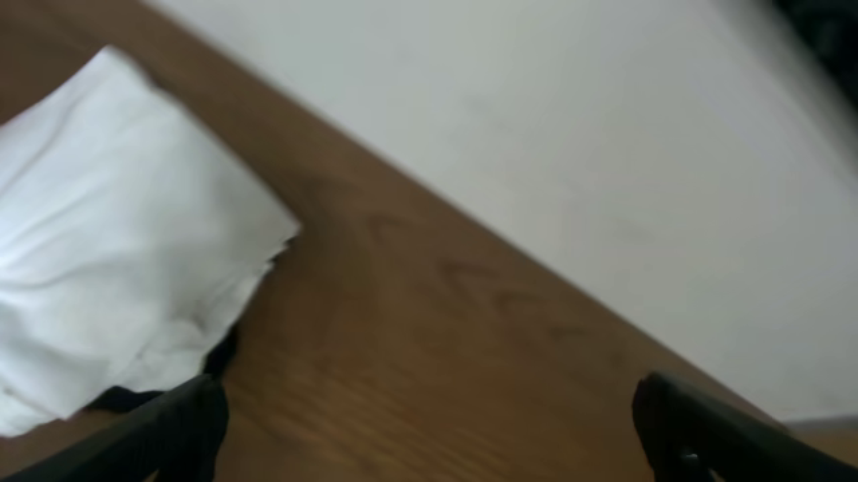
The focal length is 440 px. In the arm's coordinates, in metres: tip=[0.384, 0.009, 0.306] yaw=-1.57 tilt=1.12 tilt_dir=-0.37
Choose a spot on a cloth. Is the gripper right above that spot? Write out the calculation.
Cloth: at (148, 228)
Where the gripper would land: (171, 465)
Offset right in the picture: about -0.067 m
Offset up in the picture: about 0.140 m
Picture right, in the arm's axes = (cos(yaw), sin(yaw)) = (cos(-1.57), sin(-1.57)) = (0.001, -1.000)
Picture up, in the arm's axes = (-sin(yaw), cos(yaw)) = (1.000, 0.001)
Move = offset right * picture right + offset up * picture up = -0.067 * (0.001, -1.000) + 0.140 * (1.000, 0.001) = (0.140, 0.067) m
New position = tip + move = (0.384, 0.009) + (0.140, 0.067) = (0.524, 0.076) m
Distance to move = sqrt(0.140^2 + 0.067^2) = 0.155 m
Lined up (within 0.02 m)? 0.155 >= 0.02, so no
